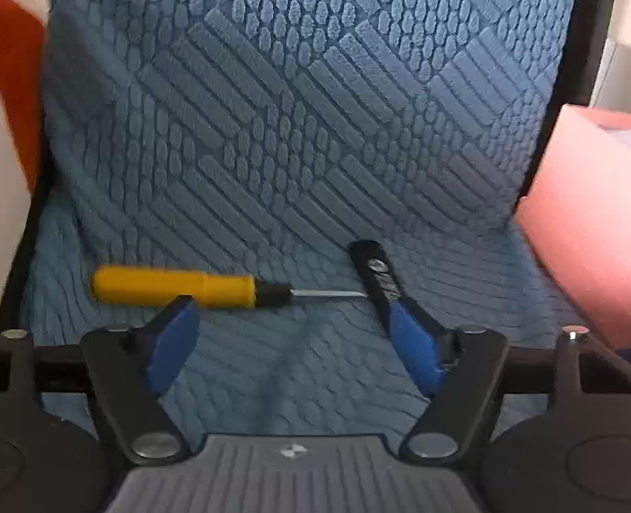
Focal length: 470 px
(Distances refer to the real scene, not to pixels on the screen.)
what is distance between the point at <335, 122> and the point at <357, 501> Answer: 25.8 cm
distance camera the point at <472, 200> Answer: 35.9 cm
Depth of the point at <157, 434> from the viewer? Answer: 6.6 cm
